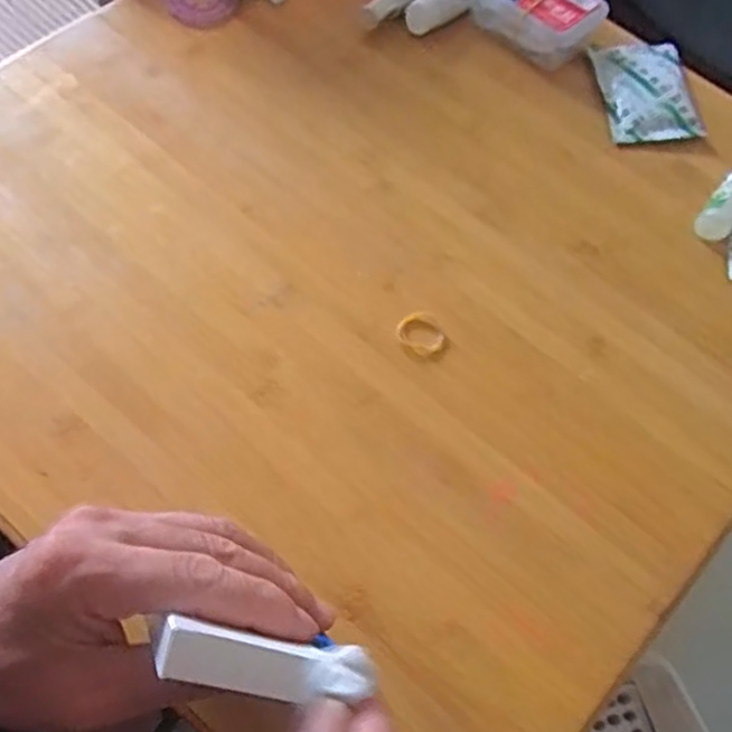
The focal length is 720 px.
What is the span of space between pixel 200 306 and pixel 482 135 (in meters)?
0.25

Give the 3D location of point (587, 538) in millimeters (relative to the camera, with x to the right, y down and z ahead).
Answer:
(122, 97, 395)

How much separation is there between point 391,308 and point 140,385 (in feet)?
0.53

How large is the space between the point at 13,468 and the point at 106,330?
0.10 m

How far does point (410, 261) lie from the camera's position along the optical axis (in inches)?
18.92

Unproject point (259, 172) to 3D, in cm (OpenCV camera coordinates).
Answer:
(-7.3, -12.7, 50.6)

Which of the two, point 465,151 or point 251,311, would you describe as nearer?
point 251,311

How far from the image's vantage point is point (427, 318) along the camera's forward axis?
457 millimetres

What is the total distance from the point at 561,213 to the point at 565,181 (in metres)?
0.03

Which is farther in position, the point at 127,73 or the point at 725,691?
the point at 725,691

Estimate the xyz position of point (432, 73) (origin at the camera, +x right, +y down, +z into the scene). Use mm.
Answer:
(48, -215, 584)

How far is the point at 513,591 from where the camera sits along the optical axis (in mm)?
373

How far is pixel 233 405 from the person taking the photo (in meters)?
0.41

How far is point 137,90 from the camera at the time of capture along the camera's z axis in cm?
53.6

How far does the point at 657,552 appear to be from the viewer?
39.6 centimetres

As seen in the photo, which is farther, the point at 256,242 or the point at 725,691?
the point at 725,691

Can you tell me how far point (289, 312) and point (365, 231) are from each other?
3.25 inches

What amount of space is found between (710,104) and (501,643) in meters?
0.46

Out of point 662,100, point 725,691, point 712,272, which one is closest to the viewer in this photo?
point 712,272

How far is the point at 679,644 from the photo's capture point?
104.6 centimetres

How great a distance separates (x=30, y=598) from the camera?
0.24m

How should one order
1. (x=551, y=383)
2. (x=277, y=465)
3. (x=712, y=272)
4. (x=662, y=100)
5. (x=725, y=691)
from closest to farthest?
(x=277, y=465) < (x=551, y=383) < (x=712, y=272) < (x=662, y=100) < (x=725, y=691)

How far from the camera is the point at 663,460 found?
16.77 inches
